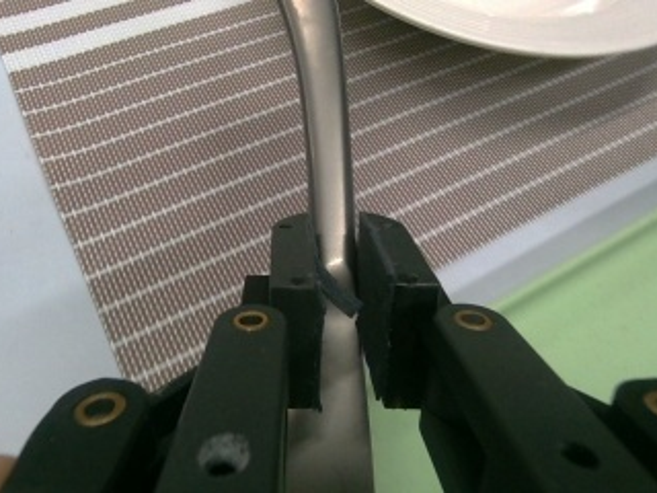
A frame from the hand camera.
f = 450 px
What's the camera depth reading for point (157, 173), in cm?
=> 16.3
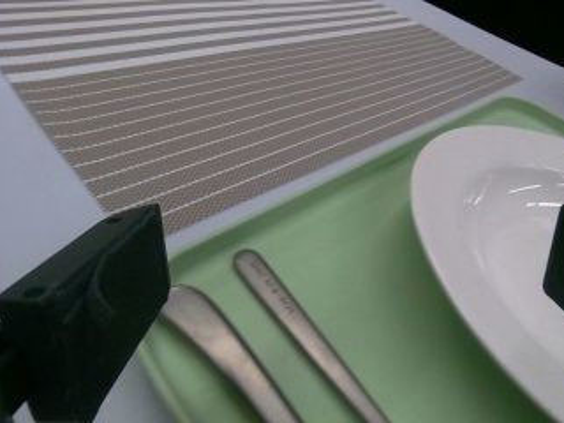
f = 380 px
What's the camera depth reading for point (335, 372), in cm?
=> 14.4
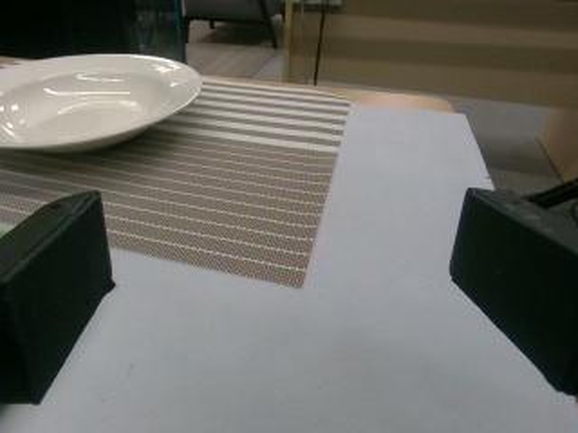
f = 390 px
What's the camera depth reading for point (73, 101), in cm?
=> 36.5
